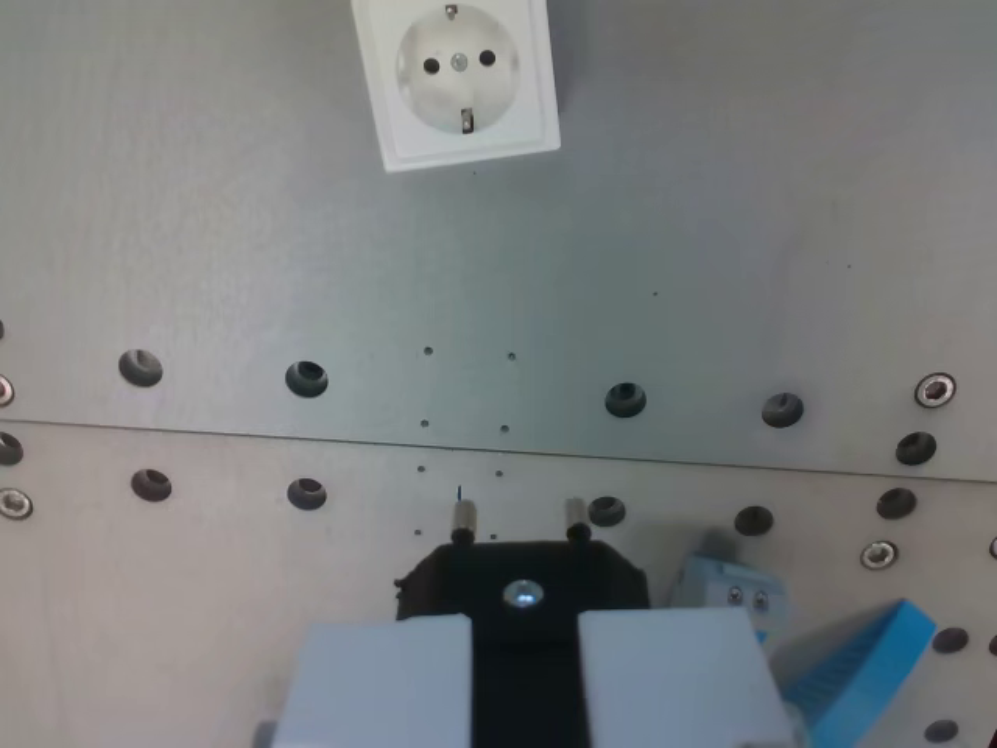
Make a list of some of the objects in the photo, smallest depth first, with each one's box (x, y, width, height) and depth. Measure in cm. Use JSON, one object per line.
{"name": "white power socket", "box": [352, 0, 209, 171], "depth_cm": 32.1}
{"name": "blue plastic part", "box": [784, 602, 152, 146], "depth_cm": 47.1}

